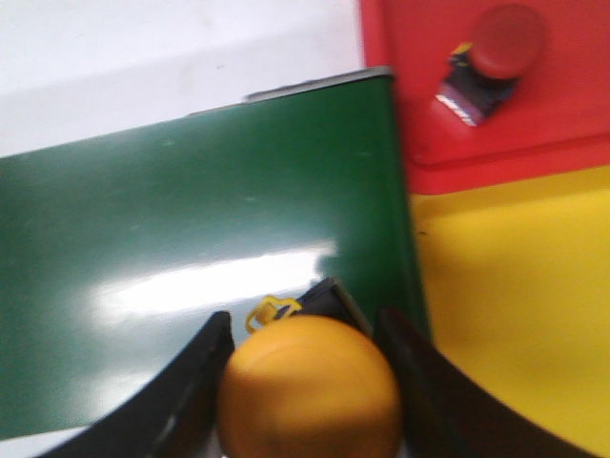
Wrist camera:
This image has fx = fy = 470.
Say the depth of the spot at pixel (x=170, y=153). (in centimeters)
Roughly 25.5 centimeters.
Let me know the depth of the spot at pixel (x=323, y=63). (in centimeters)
Somewhere near 32.6 centimeters.
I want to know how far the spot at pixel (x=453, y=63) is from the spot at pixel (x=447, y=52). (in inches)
I get 2.0 inches.
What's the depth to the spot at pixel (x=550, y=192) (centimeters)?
The camera is 29.7 centimeters from the spot at pixel (x=550, y=192).
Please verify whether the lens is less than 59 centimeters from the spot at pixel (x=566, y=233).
yes
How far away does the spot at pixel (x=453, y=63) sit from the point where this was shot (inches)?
Its depth is about 10.7 inches.
